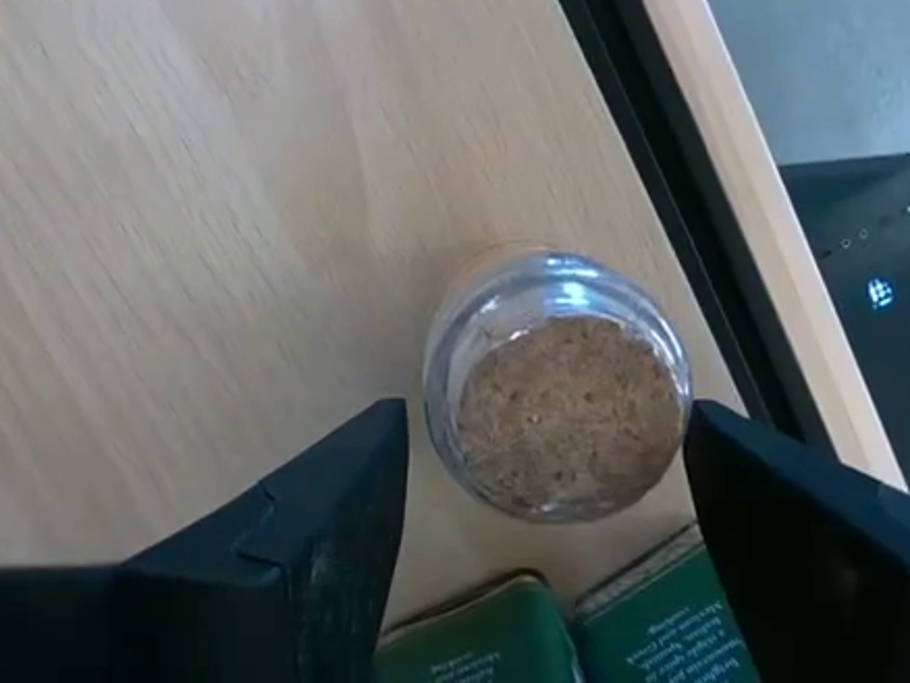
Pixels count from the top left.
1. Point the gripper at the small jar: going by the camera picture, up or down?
up
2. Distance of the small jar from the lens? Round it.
3 inches
